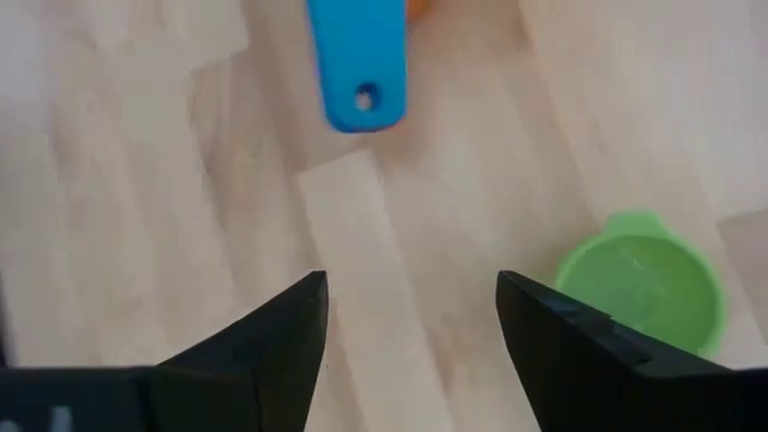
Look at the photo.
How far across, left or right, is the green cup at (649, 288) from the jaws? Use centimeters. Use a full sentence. The sideways correction needed to align the end effector with the green cup at (649, 288) is 9.6 cm to the right.
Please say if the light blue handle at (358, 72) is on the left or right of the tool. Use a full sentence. The side of the gripper that the light blue handle at (358, 72) is on is the left.
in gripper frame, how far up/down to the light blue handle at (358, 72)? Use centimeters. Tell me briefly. Go 5.6 cm up.
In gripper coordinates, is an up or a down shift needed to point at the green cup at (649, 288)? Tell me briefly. The gripper should go down.
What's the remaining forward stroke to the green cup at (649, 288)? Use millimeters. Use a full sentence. Only counting the approach direction, the green cup at (649, 288) is forward of the fingertip plane by 37 mm.
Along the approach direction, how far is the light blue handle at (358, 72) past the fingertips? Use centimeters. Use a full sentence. Along the tool axis, the light blue handle at (358, 72) sits beyond the tool tip by 6.0 cm.
